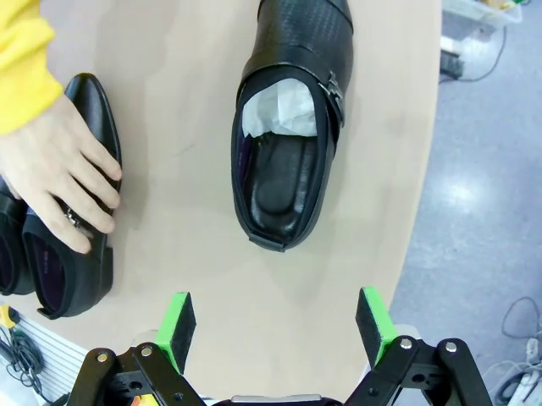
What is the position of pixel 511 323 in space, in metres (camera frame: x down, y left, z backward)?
(0.577, -1.206, -1.134)

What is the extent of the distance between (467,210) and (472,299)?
1.396 feet

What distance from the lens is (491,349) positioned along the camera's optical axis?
1.175 metres

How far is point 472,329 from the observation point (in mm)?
1172

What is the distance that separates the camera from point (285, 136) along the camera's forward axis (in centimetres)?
25.5

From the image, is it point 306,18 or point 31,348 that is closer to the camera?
point 306,18

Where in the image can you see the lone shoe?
(288, 135)

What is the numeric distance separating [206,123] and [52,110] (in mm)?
147

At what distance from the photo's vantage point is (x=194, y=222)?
1.029ft

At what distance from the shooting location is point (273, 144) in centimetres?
25.6

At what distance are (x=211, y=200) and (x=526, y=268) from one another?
4.953 ft

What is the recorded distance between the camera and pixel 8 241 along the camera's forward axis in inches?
10.38

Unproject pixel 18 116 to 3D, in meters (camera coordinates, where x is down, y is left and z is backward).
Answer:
(-0.073, 0.198, -0.174)

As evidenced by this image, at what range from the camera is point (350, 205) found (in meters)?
0.284

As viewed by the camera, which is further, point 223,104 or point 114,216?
point 114,216

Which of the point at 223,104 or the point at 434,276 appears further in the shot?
the point at 434,276

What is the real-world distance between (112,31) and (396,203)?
363mm

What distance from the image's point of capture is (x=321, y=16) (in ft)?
0.686
